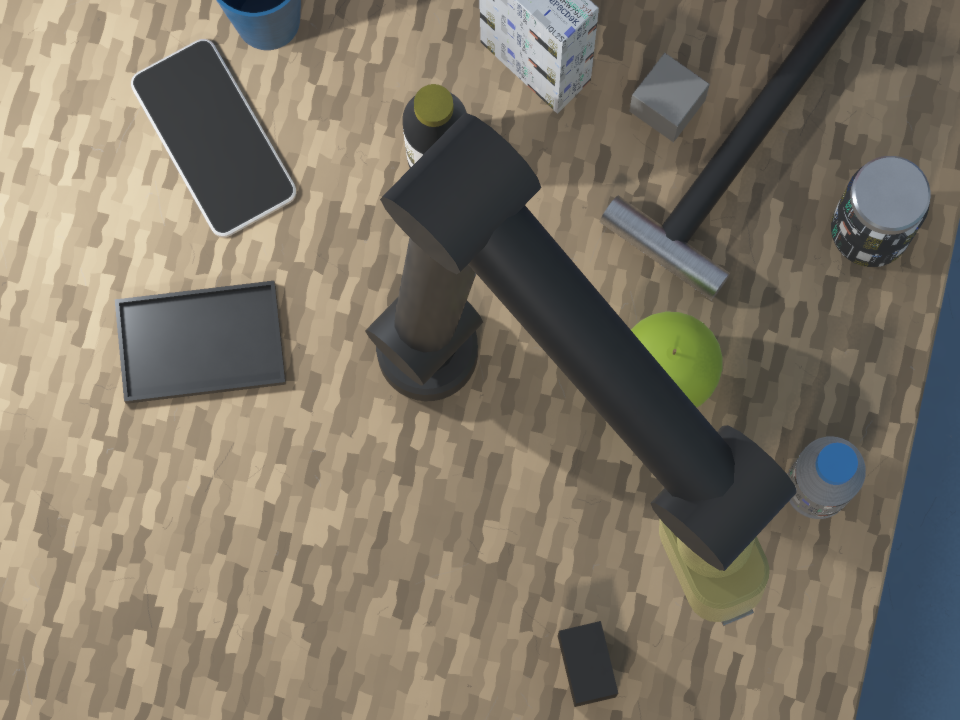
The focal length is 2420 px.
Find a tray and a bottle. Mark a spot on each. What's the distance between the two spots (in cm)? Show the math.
Tray: at (200, 342), depth ≈ 194.8 cm
Bottle: at (826, 477), depth ≈ 180.6 cm
Difference in the image plane ≈ 49.3 cm
Depth difference = 194.8 − 180.6 = 14.2 cm
Straight-line distance = √(difference in the image plane² + depth difference²) = √(49.3² + 14.2²) = 51.3 cm
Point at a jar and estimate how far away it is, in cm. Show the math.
Pixel: (880, 211)
Edges: (844, 193), (917, 229)
Size in pixels = √((917 − 844)² + (229 − 193)²) = 81 px
True size ≈ 6.2 cm
Distance = focal length × true size / size in pixels = 2420 × 6.2 / 81 = 185.2 cm
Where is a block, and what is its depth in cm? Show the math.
Pixel: (587, 664)
Edges: (578, 626), (596, 701)
Size in pixels = √((596 − 578)² + (701 − 626)²) = 77 px
True size ≈ 5.9 cm
Distance = focal length × true size / size in pixels = 2420 × 5.9 / 77 = 185.4 cm
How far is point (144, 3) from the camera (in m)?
2.011
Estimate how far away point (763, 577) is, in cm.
163.3
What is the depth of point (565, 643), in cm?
185.4
